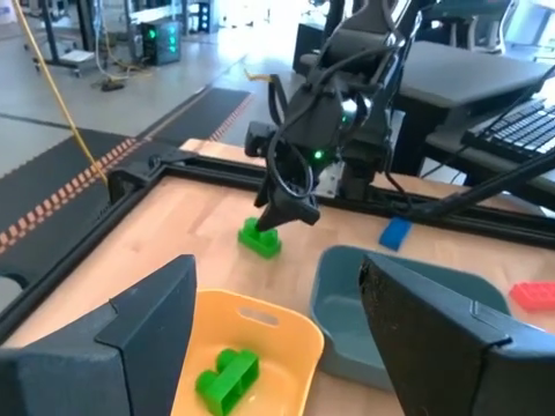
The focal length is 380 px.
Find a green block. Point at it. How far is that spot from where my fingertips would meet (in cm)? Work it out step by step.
Where the fingertips would meet: at (278, 276), depth ≈ 11.0 cm
Green block: at (260, 239), depth ≈ 56.5 cm
Ahead = object depth − fingertip depth = 56.5 − 11.0 = 45.5 cm
Right of the fingertips ≈ 1.6 cm
Down from the fingertips ≈ 2.4 cm
Straight-line distance = √(ahead² + right² + down²) = √(45.5² + 1.6² + 2.4²) = 45.6 cm
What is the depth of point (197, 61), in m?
4.790
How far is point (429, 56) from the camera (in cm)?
111.3
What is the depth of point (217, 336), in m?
0.416
